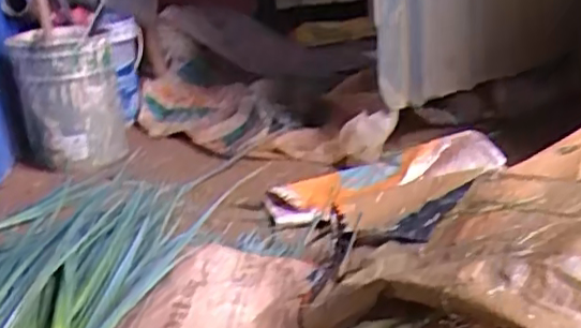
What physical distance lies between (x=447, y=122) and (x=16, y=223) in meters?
1.323

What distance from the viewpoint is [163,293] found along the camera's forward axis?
2.876ft

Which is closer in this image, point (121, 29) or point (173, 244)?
point (173, 244)

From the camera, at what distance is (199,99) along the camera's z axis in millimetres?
2250

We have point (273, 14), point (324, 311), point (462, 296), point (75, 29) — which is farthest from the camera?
point (273, 14)

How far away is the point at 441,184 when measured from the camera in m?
1.097

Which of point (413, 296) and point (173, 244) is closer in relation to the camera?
point (413, 296)

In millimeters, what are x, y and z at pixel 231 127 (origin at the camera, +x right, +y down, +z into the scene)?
(-176, -109, 1976)

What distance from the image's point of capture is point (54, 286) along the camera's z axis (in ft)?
2.910

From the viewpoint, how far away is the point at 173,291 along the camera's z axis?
0.885 meters

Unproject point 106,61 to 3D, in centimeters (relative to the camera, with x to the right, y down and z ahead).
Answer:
(-49.2, -27.4, 178.7)

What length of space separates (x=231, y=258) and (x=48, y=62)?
3.041 ft

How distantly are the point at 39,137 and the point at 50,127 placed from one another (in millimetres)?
63

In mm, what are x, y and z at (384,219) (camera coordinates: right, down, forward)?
(154, 90, 1095)

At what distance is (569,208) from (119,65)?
5.016 feet

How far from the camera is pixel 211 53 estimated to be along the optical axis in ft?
9.367

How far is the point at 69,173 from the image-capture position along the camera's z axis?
1.821 metres

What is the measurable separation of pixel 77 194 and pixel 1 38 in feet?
1.603

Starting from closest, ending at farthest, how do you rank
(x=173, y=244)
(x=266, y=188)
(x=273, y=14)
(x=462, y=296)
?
(x=462, y=296)
(x=173, y=244)
(x=266, y=188)
(x=273, y=14)

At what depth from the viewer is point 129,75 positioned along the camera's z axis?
2.102 metres

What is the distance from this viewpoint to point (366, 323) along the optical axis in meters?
0.747

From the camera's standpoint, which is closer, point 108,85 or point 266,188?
point 266,188

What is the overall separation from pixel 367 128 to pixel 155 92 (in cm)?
74.9
